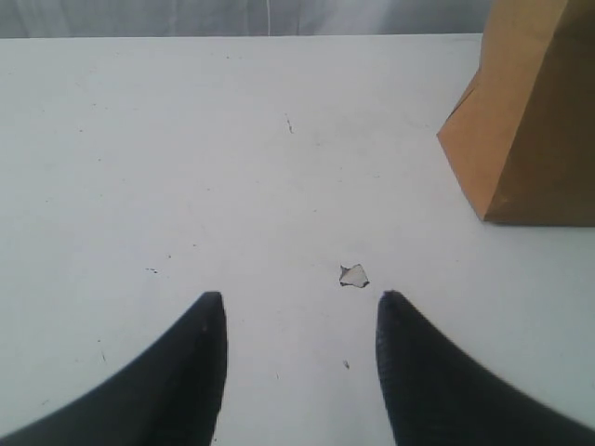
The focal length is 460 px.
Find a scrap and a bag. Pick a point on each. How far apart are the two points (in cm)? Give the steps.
Scrap: at (353, 275), depth ≈ 34.2 cm
Bag: at (534, 122), depth ≈ 34.1 cm
Difference across the image ≈ 17.5 cm
Depth difference = 34.2 − 34.1 = 0.1 cm
Total distance = √(difference across the image² + depth difference²) = √(17.5² + 0.1²) = 17.5 cm
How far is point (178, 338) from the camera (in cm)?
9.2
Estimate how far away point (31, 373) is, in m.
0.269
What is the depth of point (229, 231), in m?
0.375
